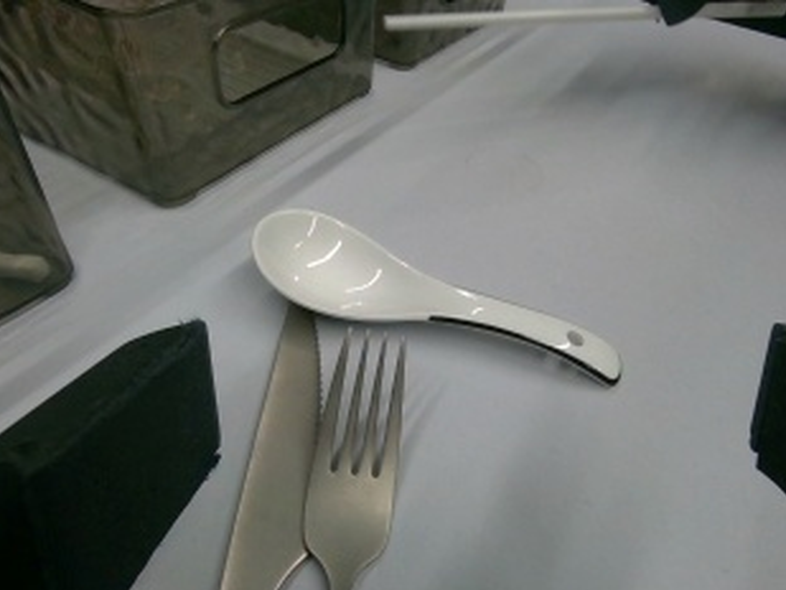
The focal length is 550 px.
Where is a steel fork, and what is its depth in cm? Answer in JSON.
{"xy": [354, 469], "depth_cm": 15.9}
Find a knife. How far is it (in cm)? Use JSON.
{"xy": [268, 553], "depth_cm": 13.9}
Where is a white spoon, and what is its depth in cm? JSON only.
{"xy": [329, 268], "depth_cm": 20.2}
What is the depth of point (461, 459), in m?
0.166
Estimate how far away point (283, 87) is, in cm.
25.0
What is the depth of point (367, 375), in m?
0.185
